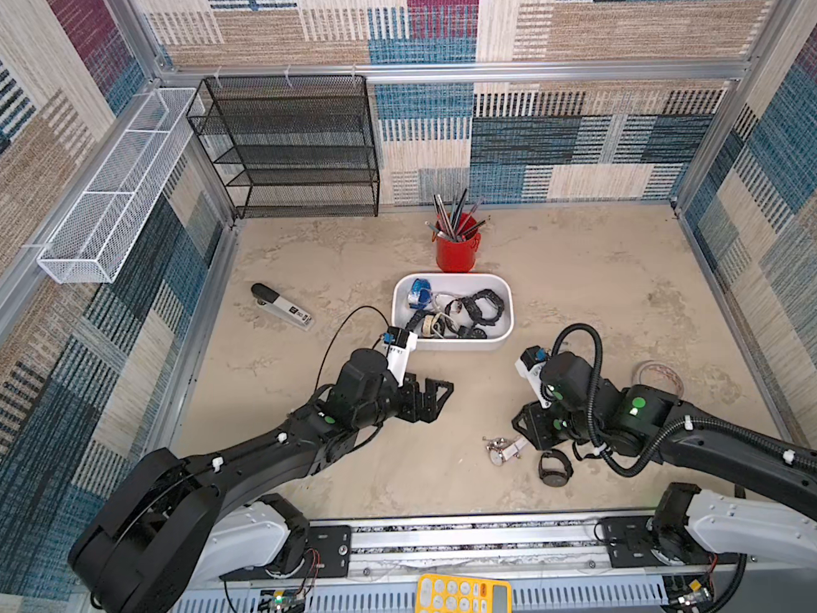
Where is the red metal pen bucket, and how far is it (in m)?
(457, 235), 1.068 m
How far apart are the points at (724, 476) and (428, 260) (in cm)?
73.2
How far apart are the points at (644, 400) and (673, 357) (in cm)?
44.0
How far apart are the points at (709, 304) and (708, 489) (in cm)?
50.6
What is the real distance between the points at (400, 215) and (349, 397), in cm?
63.9
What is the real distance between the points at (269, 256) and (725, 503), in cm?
99.4
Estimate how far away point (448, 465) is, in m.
0.84
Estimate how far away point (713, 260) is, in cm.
114.3
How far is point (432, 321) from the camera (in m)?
0.96
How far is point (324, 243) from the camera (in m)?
1.17
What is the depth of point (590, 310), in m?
1.04
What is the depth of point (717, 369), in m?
0.95
